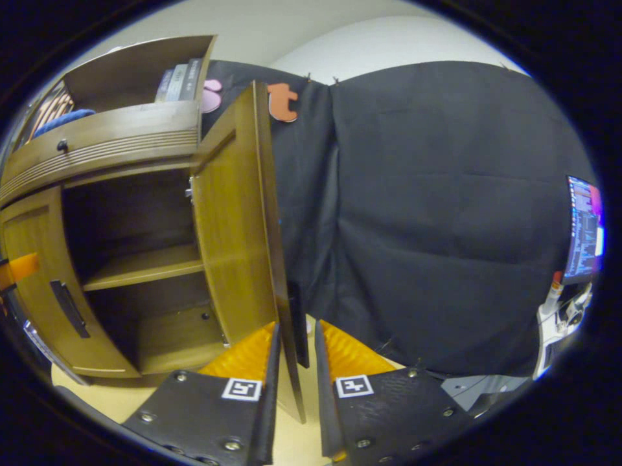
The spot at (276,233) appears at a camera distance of 0.12 meters.
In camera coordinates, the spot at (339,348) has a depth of 0.09 meters.
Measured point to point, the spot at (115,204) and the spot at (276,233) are 0.64 meters apart.
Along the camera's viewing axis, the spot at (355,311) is 1.06 meters out.
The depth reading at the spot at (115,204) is 0.41 meters.
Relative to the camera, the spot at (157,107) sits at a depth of 0.23 meters.
